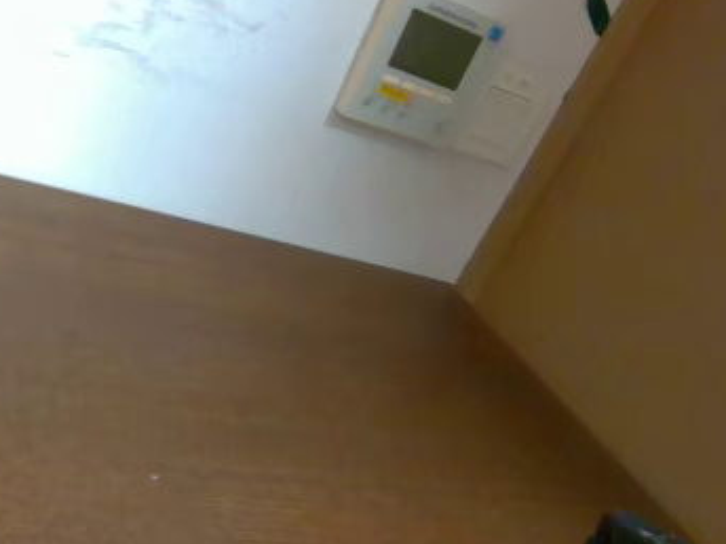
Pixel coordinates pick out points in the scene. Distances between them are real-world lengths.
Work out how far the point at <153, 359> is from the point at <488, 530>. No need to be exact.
24 cm.

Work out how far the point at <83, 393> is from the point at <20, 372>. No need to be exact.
4 cm.

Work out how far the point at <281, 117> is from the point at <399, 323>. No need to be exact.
22 cm.

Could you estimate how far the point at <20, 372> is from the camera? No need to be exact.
35 cm.

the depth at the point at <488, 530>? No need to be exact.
44 cm.

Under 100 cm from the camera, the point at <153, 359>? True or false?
True.

